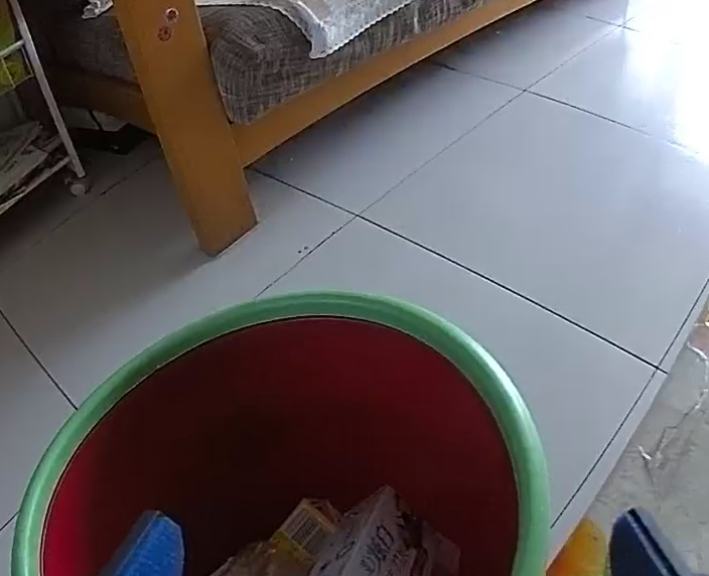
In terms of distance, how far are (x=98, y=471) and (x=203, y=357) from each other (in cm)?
8.7

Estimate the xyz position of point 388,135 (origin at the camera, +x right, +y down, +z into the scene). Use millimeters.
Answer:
(70, -332, 1320)

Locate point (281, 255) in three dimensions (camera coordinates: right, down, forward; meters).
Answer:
(-0.128, -0.059, 1.088)

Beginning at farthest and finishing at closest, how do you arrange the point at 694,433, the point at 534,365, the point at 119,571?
the point at 534,365, the point at 694,433, the point at 119,571

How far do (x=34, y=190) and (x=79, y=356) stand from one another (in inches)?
26.32

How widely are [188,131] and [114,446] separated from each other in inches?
29.15

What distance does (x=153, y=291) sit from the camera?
1.072 meters

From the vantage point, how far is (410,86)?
1474 millimetres

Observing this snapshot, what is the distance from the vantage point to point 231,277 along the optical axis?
3.501 ft

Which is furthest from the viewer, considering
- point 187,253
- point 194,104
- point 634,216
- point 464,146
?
point 464,146

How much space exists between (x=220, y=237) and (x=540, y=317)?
576 mm

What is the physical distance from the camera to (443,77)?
1498mm

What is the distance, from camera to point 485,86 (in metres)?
1.439

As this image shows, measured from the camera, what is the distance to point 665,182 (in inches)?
43.66

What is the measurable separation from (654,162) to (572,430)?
68.5 centimetres

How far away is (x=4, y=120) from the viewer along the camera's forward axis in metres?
1.428

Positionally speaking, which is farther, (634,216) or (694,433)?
(634,216)

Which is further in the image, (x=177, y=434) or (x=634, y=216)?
(x=634, y=216)

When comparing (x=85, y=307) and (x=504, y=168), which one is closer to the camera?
(x=85, y=307)

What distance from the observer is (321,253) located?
1.078 meters

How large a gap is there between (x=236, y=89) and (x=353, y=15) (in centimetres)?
25.6

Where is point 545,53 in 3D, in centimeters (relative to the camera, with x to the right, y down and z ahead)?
(50.5, -64.7, 154.8)

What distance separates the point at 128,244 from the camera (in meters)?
1.185
